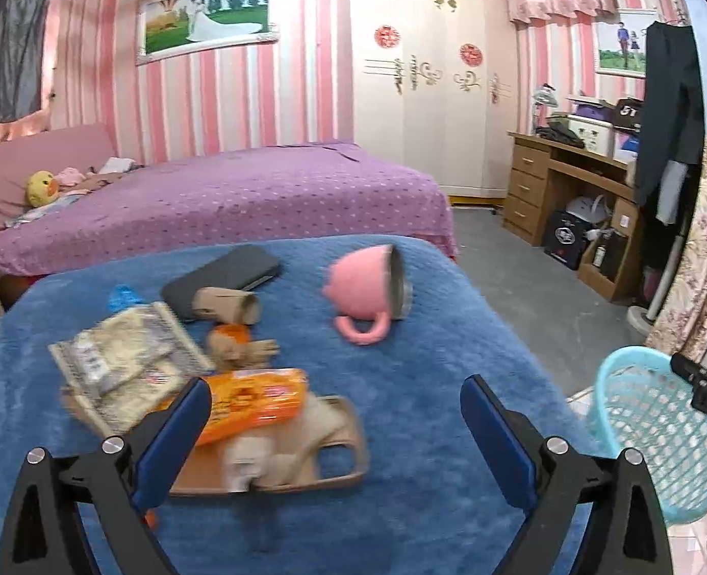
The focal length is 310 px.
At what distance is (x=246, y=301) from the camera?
0.307 metres

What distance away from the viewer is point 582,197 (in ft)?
5.392

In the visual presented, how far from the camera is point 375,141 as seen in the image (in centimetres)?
222.7

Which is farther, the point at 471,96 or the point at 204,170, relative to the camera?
the point at 471,96

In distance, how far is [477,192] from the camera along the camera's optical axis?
8.584 ft

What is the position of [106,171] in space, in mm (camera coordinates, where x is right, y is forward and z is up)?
(-2037, 1897, 986)

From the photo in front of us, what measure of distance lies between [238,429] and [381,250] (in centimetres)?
20.3

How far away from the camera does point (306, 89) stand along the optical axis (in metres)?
2.426

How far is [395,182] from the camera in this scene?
41.03 inches

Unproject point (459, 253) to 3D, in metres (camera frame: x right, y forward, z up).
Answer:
(0.617, 1.754, 0.197)

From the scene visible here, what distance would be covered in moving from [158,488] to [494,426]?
9.7cm

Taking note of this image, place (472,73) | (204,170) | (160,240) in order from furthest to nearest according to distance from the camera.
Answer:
1. (472,73)
2. (204,170)
3. (160,240)

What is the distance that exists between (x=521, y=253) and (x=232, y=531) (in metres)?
2.056

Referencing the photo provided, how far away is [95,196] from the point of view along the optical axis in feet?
3.980

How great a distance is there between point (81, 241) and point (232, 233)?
1.922 feet

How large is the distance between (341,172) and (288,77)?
196.2cm

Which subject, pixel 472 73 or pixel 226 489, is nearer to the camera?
pixel 226 489

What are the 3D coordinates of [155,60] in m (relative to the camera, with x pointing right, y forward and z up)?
(-1.738, 1.866, 2.081)

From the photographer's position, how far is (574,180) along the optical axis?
5.470ft

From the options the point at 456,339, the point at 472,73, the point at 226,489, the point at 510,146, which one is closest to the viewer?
the point at 226,489

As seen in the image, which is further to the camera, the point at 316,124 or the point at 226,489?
the point at 316,124

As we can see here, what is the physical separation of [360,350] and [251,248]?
0.229m

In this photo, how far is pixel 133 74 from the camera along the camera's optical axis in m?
1.855
